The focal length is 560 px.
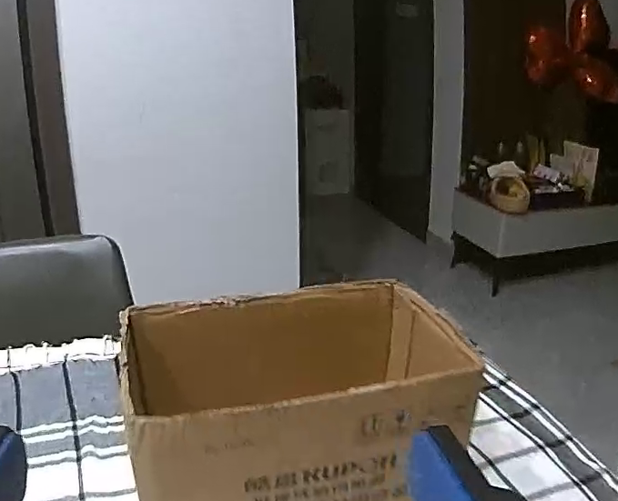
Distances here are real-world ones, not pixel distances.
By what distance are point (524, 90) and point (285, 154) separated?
1.653m

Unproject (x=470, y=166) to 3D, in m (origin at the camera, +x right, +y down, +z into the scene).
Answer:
(0.773, -0.398, 2.577)

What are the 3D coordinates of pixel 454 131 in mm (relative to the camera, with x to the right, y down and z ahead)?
(721, -580, 2638)

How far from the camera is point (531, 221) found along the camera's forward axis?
7.749ft

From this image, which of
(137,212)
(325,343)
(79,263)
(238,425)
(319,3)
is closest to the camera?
(238,425)

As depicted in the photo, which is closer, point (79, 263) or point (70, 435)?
point (70, 435)

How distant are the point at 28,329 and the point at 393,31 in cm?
287.7

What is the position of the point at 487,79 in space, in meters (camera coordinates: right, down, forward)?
(0.866, -0.809, 2.493)

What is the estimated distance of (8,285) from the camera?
2.207ft

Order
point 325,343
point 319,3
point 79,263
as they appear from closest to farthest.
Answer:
point 325,343 → point 79,263 → point 319,3

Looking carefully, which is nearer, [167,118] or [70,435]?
[70,435]

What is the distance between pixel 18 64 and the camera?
1.243 metres

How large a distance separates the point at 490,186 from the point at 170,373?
2.176m

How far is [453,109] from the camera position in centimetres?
262.3

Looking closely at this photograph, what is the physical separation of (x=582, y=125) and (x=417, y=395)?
108.69 inches

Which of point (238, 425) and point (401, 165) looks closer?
point (238, 425)

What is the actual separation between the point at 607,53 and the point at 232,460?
299.8 centimetres

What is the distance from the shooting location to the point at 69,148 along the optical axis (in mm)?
1282

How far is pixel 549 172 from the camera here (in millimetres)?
2529

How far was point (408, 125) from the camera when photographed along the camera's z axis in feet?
10.143

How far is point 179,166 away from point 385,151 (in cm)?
216.1

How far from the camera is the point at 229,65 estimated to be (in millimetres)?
1352

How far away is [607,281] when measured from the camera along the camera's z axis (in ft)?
8.522
